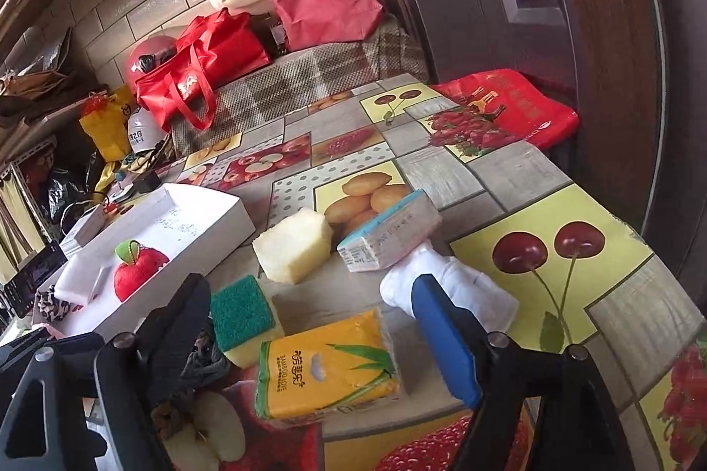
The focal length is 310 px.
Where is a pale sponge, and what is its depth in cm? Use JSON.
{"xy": [296, 244], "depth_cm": 24.7}
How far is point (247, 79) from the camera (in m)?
0.77
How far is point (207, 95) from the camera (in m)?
0.73
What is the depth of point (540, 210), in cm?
18.7
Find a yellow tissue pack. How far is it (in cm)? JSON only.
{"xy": [338, 367], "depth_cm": 13.2}
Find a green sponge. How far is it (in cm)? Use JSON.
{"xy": [243, 312], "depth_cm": 19.2}
